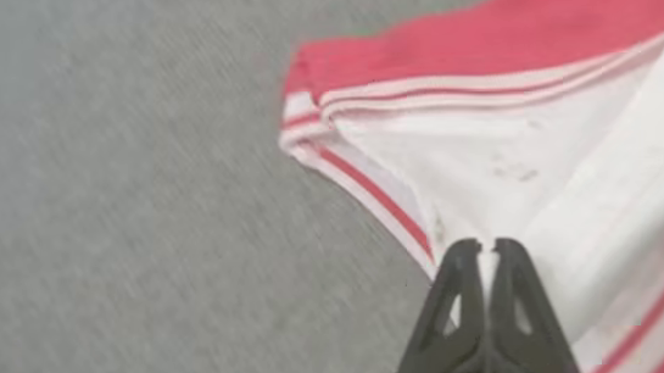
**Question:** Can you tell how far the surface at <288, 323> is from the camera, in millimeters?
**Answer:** 190 millimeters.

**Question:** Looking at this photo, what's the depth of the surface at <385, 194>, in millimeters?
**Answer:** 196 millimeters.

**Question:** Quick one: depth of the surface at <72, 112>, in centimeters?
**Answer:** 24 centimeters.

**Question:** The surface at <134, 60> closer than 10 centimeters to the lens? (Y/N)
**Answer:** N.

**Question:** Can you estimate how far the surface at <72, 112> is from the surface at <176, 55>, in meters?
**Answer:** 0.04 meters.

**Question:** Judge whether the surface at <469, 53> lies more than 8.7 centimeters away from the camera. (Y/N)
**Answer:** Y.

